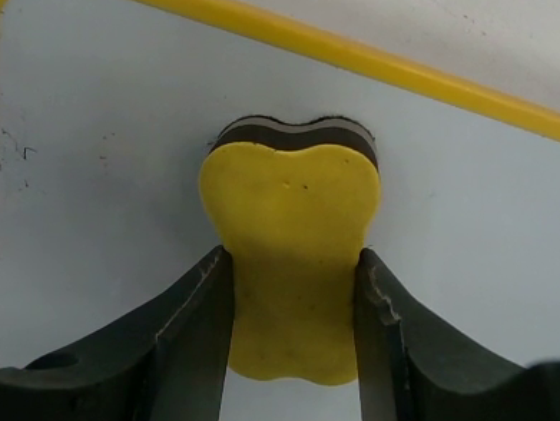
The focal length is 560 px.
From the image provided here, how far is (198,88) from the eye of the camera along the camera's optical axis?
4.84 inches

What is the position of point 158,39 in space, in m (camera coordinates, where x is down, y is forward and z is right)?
(-0.035, 0.116, -0.025)

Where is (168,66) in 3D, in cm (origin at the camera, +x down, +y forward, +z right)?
(-3.1, 12.0, -2.4)

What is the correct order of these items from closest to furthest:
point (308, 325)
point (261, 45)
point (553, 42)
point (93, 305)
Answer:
point (261, 45) → point (308, 325) → point (93, 305) → point (553, 42)

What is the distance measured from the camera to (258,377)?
0.153m

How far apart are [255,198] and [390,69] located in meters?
0.040

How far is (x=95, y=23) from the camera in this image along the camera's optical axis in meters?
0.115

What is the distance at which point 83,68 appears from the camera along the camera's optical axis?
0.397 ft

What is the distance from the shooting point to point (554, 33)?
29.2 centimetres

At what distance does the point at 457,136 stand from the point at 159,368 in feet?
0.281

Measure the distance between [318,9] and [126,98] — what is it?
0.555 feet

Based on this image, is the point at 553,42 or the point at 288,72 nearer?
the point at 288,72

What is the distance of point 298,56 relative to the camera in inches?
4.64

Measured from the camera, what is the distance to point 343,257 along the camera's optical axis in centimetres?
13.0

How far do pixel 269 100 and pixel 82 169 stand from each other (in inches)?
1.95

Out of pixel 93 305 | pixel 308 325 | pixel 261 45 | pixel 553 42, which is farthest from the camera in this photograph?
pixel 553 42

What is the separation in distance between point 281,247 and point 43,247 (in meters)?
0.069

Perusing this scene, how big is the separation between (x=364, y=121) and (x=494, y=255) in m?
0.058

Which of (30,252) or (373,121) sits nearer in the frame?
(373,121)

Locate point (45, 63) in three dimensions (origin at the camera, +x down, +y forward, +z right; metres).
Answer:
(-0.031, 0.120, -0.049)

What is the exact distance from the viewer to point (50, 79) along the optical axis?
0.123 metres

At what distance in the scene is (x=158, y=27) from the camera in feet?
0.377

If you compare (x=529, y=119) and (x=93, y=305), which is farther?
(x=93, y=305)
